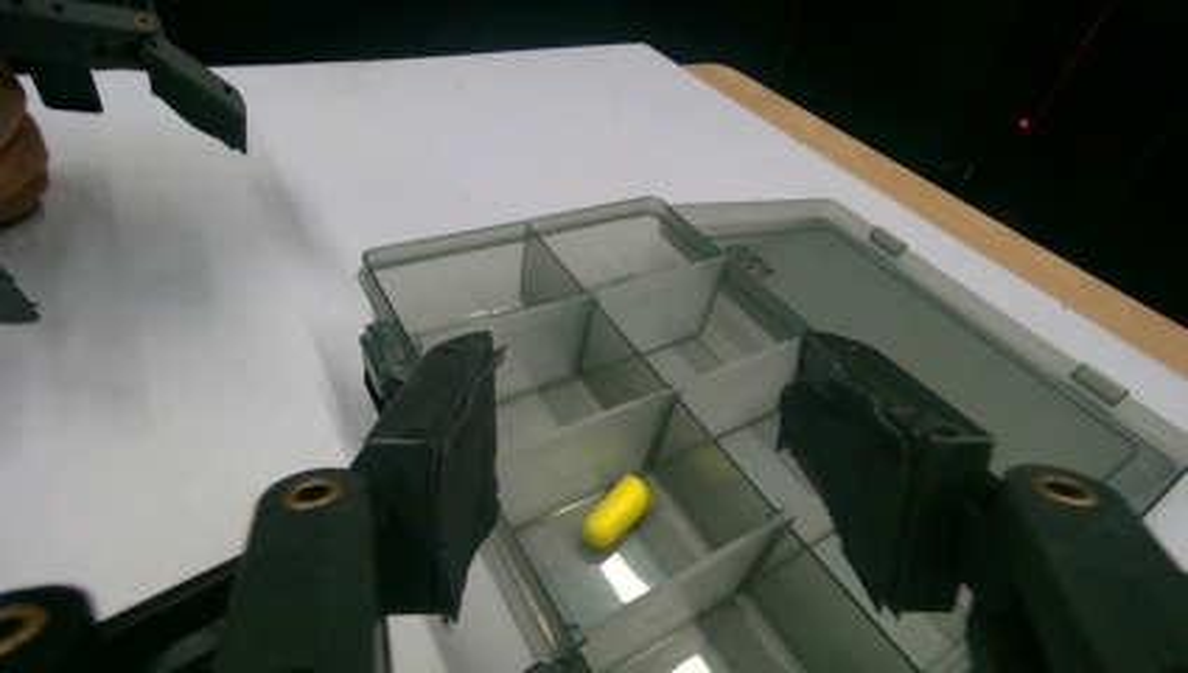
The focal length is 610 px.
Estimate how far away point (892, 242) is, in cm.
33.0
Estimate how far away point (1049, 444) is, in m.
0.243
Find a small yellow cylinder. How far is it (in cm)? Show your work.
Pixel: (626, 503)
Endpoints: (586, 542), (642, 487)
Size in pixels = √((642 − 586)² + (542 − 487)²) = 78 px
Actual size ≈ 2.4 cm
Distance from the camera = focal length × actual size / size in pixels = 610 × 2.4 / 78 = 18.8 cm
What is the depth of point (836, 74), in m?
1.389
